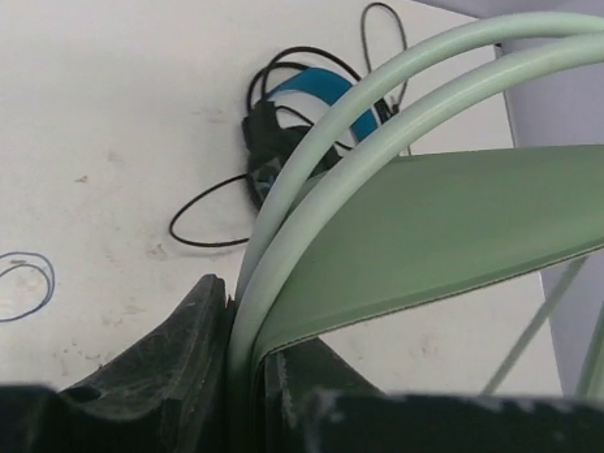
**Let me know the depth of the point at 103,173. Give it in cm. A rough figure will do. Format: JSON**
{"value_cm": 51}

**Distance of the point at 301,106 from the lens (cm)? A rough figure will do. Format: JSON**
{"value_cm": 66}

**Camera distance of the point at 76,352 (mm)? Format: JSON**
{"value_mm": 468}

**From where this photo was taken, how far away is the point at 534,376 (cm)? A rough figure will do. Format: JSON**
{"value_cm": 81}

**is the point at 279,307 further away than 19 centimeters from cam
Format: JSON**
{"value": false}

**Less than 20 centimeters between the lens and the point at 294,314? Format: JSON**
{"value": true}

